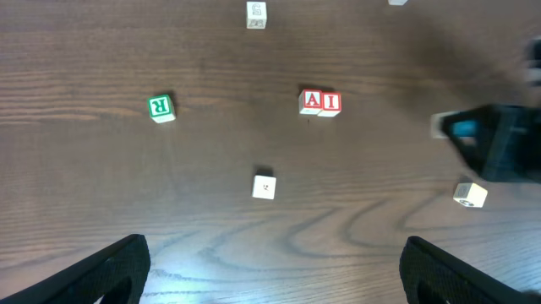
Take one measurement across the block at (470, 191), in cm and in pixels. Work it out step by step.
Actual size ≈ 3.9 cm
Edge pixels: (465, 206), (474, 184)
Size in the image = sqrt((474 - 465)^2 + (206 - 184)^2) = 24 px
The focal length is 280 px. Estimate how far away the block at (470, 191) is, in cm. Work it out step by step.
Distance from the camera = focal length * actual size / size in the image = 280 * 3.9 / 24 = 45.5 cm
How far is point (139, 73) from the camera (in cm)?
42.1
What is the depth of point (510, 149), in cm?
23.1
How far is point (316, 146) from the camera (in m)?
0.444
